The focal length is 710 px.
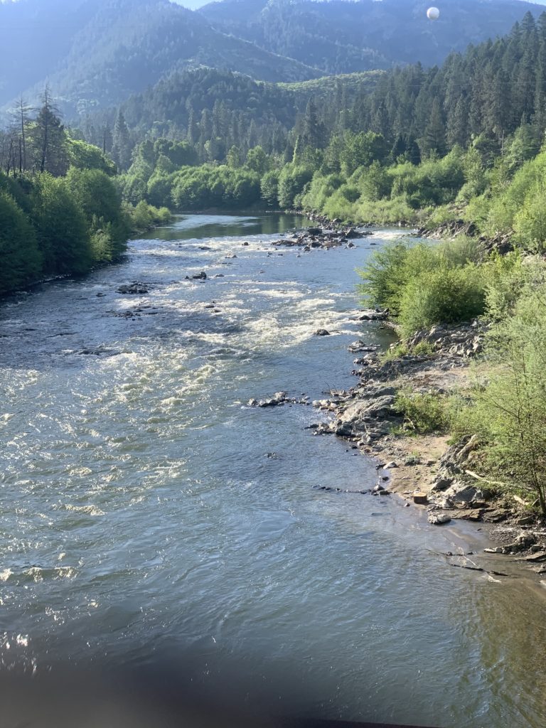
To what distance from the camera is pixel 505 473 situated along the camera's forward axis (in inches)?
784

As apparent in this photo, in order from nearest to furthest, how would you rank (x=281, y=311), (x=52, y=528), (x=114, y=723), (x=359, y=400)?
(x=114, y=723) → (x=52, y=528) → (x=359, y=400) → (x=281, y=311)

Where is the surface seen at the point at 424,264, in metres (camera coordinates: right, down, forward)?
(9.24, -6.08, 43.47)

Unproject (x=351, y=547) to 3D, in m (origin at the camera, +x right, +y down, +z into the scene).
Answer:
(2.11, 4.92, 19.20)

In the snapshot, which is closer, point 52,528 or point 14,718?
point 14,718

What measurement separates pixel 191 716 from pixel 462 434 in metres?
13.7

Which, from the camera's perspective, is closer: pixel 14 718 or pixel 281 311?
pixel 14 718

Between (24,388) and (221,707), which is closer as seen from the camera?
(221,707)

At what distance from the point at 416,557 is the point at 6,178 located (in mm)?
60472

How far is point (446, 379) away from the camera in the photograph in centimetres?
3133

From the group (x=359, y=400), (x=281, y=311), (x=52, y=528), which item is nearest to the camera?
(x=52, y=528)

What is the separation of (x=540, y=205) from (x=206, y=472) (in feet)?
146

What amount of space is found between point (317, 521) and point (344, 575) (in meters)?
2.88

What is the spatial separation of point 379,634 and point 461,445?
29.5 feet

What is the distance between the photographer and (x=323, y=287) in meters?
57.9

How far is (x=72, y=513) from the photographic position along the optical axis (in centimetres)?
2112

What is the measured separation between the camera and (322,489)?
2275cm

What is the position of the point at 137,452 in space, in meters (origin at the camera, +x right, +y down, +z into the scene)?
(-4.83, 3.16, 25.50)

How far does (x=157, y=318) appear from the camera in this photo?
48.3 m

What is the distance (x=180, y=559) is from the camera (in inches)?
739

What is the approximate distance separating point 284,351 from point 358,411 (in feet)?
36.4

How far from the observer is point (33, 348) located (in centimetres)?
4028

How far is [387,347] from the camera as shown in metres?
39.8
